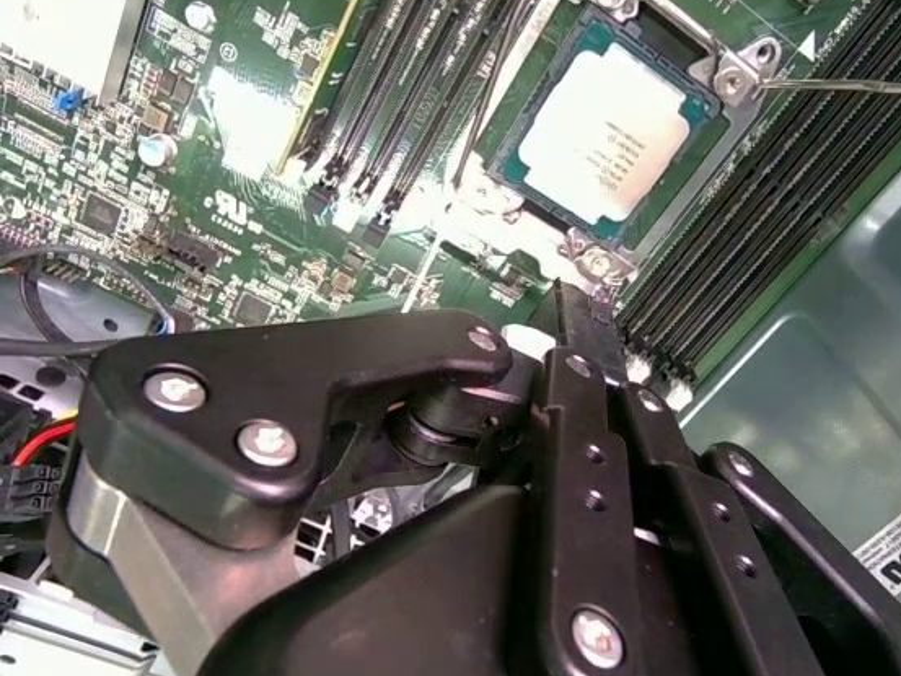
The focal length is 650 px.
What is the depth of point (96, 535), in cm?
7.3
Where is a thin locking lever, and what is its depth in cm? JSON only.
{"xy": [864, 87], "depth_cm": 19.5}
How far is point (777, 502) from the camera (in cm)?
11.1
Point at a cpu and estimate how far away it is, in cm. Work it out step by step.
Pixel: (611, 132)
Edges: (558, 202), (650, 70)
Span in the image = √((650 - 558)² + (202 - 70)²) = 161 px
Physical span ≈ 4.8 cm
Distance from the camera = focal length · physical span / span in the image = 650 · 4.8 / 161 = 19.4 cm
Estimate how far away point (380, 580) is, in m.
0.065
